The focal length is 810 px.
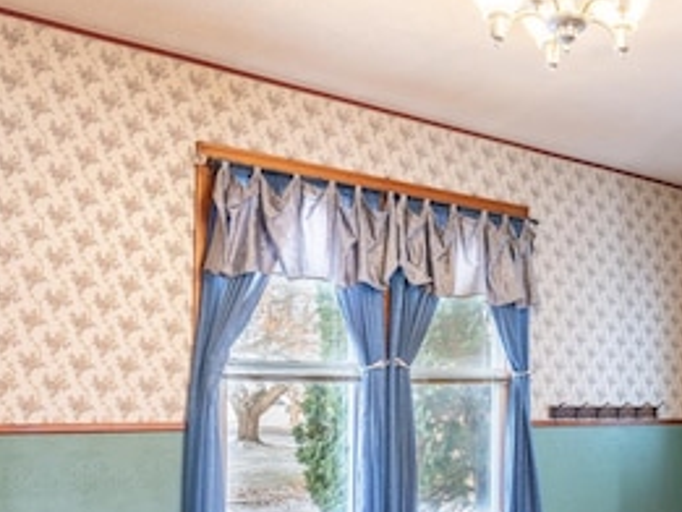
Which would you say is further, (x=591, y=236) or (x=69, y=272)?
(x=591, y=236)

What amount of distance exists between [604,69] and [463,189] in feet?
4.05

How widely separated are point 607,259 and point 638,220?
1.44 feet

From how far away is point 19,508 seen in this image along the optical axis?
369cm

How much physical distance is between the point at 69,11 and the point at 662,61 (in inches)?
101

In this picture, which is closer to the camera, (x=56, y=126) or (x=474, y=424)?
(x=56, y=126)

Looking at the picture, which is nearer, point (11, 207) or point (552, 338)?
point (11, 207)

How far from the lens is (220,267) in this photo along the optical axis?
4118mm

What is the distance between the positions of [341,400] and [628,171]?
2.61 m

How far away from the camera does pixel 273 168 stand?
436 centimetres

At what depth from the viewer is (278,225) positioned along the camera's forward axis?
168 inches

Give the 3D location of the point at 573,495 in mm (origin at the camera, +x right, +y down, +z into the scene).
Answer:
(1479, 1535, 4918)

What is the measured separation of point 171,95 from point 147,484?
181cm

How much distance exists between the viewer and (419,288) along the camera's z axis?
15.0 feet

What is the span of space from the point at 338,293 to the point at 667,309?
253 centimetres

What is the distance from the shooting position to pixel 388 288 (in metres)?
4.52

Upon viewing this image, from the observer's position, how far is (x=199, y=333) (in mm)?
4092

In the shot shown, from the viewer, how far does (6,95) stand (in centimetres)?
393

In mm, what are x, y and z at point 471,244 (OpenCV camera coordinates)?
(772, -64, 4768)

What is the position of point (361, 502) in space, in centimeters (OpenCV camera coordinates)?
(11, 130, 423)

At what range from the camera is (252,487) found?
4192 mm
